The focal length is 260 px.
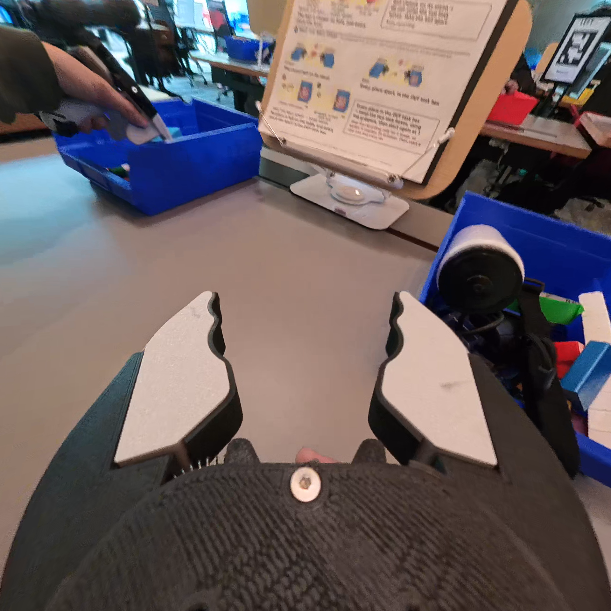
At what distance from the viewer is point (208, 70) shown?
4.94m

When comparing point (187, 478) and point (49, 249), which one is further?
point (49, 249)

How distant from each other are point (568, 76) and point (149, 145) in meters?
2.62

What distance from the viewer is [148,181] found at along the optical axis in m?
0.38

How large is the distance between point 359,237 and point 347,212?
75 mm

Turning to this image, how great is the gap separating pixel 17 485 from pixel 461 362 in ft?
0.95

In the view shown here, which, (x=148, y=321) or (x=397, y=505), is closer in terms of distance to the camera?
(x=397, y=505)

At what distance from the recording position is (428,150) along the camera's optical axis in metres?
0.35

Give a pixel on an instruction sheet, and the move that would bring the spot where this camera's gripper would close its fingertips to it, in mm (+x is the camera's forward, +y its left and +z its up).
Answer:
(380, 82), offset (220, -107, 309)

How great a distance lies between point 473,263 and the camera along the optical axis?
0.760 ft

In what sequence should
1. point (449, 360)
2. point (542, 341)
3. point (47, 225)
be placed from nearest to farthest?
1. point (449, 360)
2. point (542, 341)
3. point (47, 225)

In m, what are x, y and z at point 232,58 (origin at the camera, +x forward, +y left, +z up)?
(1.899, 0.543, 1.833)

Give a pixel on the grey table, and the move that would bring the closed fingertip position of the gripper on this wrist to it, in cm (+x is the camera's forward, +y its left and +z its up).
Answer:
(231,264), offset (22.0, 10.6, 5.0)

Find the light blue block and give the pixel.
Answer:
[175,134]

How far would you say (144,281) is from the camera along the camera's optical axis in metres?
0.32

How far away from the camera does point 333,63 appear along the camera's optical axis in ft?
1.25

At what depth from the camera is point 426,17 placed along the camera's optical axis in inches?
13.09

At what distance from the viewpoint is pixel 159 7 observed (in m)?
2.66

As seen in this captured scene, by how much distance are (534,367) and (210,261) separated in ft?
1.24

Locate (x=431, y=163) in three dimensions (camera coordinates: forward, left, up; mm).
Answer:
(361, -177, 201)
